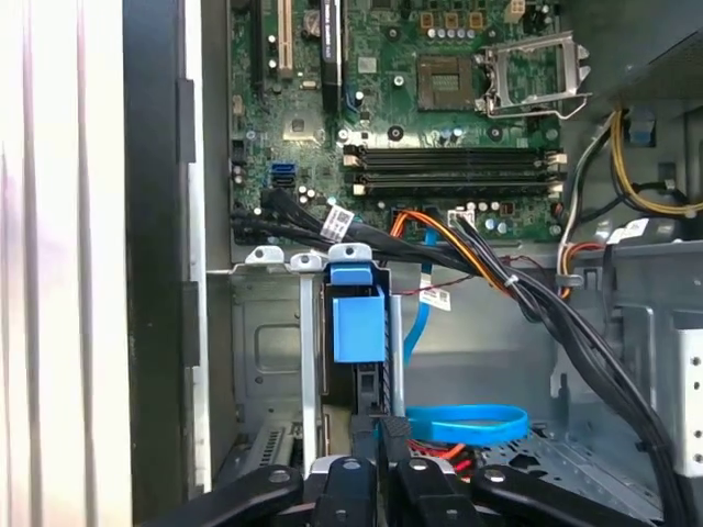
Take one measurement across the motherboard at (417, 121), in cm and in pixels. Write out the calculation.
Real span ≈ 24.2 cm
Endpoints: (231, 121), (559, 121)
Span in the image = 559 - 231 = 328 px
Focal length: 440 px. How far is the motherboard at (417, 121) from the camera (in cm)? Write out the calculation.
Depth = focal length * real span / span in the image = 440 * 24.2 / 328 = 32.5 cm
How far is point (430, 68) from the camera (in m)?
0.321
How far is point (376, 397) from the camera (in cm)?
18.1
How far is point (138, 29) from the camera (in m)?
0.157
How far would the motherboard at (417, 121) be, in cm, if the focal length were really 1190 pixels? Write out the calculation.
Depth = focal length * real span / span in the image = 1190 * 24.2 / 328 = 87.8 cm
